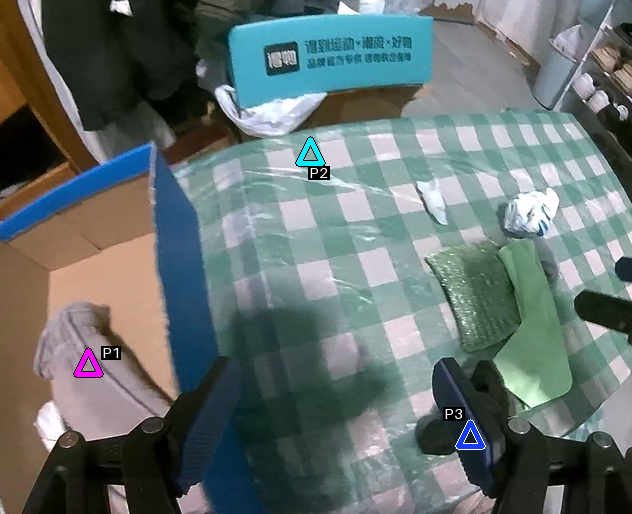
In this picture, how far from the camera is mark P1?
around 208 millimetres
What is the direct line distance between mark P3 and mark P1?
around 277 millimetres
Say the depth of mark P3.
around 69 millimetres
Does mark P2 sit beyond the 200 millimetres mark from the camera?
yes
